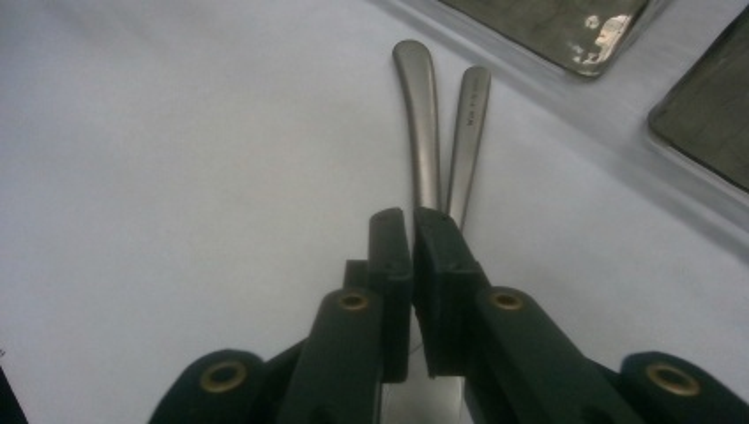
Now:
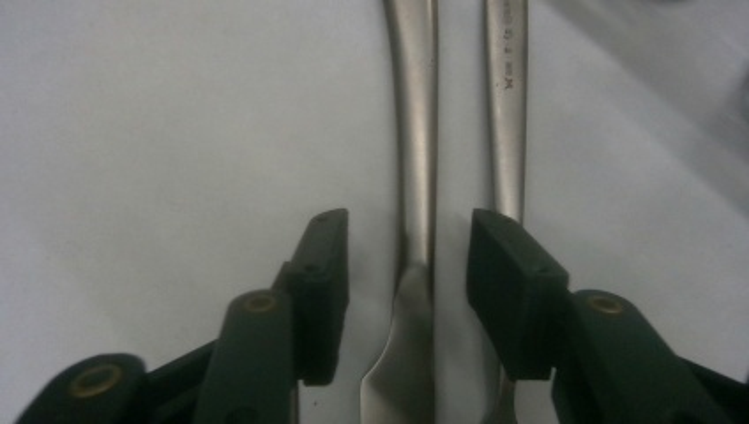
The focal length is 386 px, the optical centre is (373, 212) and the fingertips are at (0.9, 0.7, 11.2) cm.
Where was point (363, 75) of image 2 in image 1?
[385, 123]
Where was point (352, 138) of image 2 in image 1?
[375, 161]
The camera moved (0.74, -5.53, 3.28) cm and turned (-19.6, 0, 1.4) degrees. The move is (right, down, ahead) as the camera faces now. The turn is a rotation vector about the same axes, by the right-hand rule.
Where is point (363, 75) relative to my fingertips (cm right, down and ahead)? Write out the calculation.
Same point in image 1: (385, 123)
Lens distortion: small
Without the rotation = (385, 123) rotated by (19.6, 0, -1.4) degrees = (383, -35)
Disparity in y = -35 − 75 = -110 px
Pixels from centre = -35 − 212 = -247 px
Depth = (focal length × move down − pixels from centre × move ahead) ÷ disparity = (386 × (-5.53) − (-247) × 3.28) ÷ (-110) = (-2134.58 − (-810.16)) ÷ (-110) = -1324.42 ÷ (-110) = 12.0 cm
Right of the camera = (x − centre x) × depth ÷ focal length = (363 − 373) × 12.0 ÷ 386 = -0.3 cm
Down from the camera = (y − centre y) × depth ÷ focal length = (75 − 212) × 12.0 ÷ 386 = -4.3 cm
Offset = (right, down, depth) − fingertips = (-0.3, -4.3, 12.0) − (0.9, 0.7, 11.2) = (-1.2, -5.0, 0.8) cm
Between the fingers? no
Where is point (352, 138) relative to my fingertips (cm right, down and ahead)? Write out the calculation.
Same point in image 1: (375, 161)
Lens distortion: small
Without the rotation = (375, 161) rotated by (19.6, 0, -1.4) degrees = (372, 14)
Disparity in y = 14 − 138 = -124 px
Pixels from centre = 14 − 212 = -198 px
Depth = (focal length × move down − pixels from centre × move ahead) ÷ disparity = (386 × (-5.53) − (-198) × 3.28) ÷ (-124) = (-2134.58 − (-649.44)) ÷ (-124) = -1485.14 ÷ (-124) = 12.0 cm
Right of the camera = (x − centre x) × depth ÷ focal length = (352 − 373) × 12.0 ÷ 386 = -0.7 cm
Down from the camera = (y − centre y) × depth ÷ focal length = (138 − 212) × 12.0 ÷ 386 = -2.3 cm
Offset = (right, down, depth) − fingertips = (-0.7, -2.3, 12.0) − (0.9, 0.7, 11.2) = (-1.6, -3.0, 0.8) cm
Between the fingers? no
